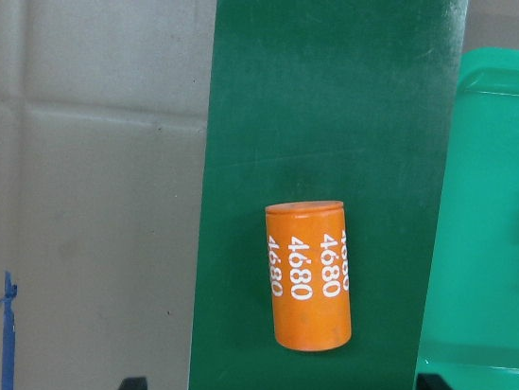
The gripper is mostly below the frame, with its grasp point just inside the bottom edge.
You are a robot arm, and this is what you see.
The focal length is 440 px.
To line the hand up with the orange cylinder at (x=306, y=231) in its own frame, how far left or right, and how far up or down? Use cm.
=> right 2.0 cm, then up 4.9 cm
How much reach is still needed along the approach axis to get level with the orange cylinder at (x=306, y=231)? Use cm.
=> 8.4 cm
